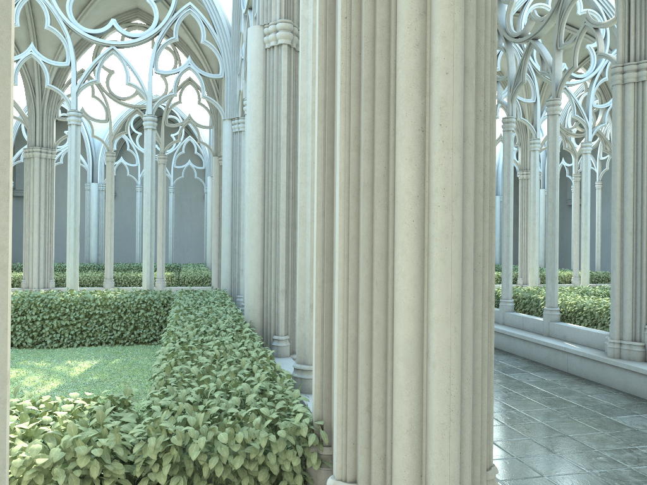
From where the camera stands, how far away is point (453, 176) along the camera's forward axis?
2.06m

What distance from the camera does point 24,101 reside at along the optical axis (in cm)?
2294

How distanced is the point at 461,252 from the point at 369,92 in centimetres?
73

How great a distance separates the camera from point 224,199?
1044 centimetres

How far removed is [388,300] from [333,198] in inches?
26.2

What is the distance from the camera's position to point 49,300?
8.84 meters

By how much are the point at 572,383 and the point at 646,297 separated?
1.41 m

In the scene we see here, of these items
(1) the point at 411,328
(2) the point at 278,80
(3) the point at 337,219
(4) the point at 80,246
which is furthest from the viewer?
(4) the point at 80,246

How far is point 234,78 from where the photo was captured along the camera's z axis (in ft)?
34.0

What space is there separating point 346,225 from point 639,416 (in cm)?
514

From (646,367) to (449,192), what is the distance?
5.78m

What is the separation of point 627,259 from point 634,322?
79 centimetres

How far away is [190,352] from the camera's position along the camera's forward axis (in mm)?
4592

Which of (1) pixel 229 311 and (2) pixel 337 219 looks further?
(1) pixel 229 311

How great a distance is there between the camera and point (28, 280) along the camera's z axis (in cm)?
1382

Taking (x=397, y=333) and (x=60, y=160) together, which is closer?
(x=397, y=333)

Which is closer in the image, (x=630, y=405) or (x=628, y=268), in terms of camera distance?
(x=630, y=405)

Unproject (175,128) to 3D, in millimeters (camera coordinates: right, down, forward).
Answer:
(-7137, -5493, 26990)

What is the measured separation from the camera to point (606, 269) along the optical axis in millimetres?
25047

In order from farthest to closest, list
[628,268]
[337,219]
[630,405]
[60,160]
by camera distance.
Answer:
[60,160] → [628,268] → [630,405] → [337,219]

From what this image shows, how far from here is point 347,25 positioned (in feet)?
7.43

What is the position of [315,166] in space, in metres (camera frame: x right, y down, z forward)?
(-0.04, -0.37, 2.70)

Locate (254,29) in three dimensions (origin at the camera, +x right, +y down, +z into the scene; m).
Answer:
(-0.73, -2.26, 5.94)
